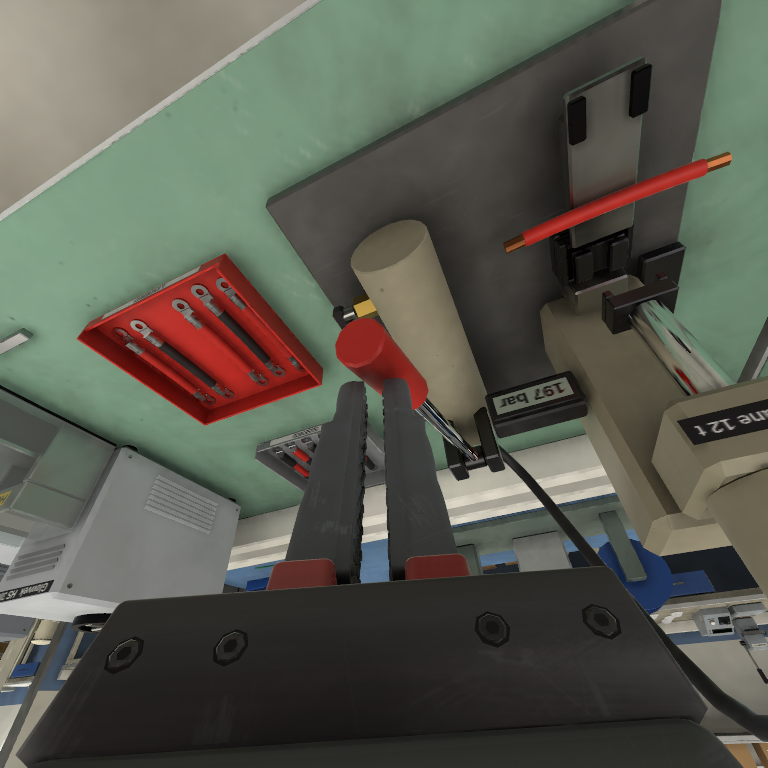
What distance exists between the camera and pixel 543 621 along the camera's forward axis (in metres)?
0.05

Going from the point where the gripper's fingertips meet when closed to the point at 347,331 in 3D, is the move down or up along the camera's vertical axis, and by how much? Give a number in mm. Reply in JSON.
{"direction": "up", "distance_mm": 29}

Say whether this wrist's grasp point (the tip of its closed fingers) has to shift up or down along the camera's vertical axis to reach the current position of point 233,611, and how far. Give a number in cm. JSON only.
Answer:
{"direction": "down", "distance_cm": 3.0}

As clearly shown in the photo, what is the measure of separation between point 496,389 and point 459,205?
278 mm

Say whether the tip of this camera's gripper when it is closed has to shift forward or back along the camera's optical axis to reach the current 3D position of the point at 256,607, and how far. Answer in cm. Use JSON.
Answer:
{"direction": "back", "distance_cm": 11.2}

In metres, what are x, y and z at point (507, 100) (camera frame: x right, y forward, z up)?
(0.092, 0.269, 0.211)

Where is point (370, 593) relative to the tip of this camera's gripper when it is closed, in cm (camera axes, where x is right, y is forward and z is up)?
(0.2, -11.1, -2.7)

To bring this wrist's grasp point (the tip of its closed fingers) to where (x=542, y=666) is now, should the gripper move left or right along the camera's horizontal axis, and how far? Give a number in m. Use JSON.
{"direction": "right", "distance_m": 0.024}

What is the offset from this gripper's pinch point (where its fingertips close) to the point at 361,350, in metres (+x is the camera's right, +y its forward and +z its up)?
(-0.005, -0.016, 0.020)

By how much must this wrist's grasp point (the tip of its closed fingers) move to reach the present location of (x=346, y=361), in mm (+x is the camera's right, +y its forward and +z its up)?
(-12, -15, 15)

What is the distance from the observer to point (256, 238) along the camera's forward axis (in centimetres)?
35.5

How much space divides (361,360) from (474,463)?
31.0cm

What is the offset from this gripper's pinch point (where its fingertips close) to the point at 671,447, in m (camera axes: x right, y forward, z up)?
(0.181, 0.054, -0.033)

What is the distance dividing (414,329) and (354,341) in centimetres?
18.8

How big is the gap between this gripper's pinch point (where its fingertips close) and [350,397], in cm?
2.3

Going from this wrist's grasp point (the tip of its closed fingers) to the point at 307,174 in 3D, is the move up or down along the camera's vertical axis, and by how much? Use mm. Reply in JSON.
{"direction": "up", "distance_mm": 188}

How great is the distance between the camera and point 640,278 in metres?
0.38

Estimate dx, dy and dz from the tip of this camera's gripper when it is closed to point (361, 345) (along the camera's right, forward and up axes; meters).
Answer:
(-0.005, -0.016, 0.022)

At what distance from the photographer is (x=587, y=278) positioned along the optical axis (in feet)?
1.11

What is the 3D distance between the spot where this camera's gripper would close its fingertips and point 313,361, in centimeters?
32.2
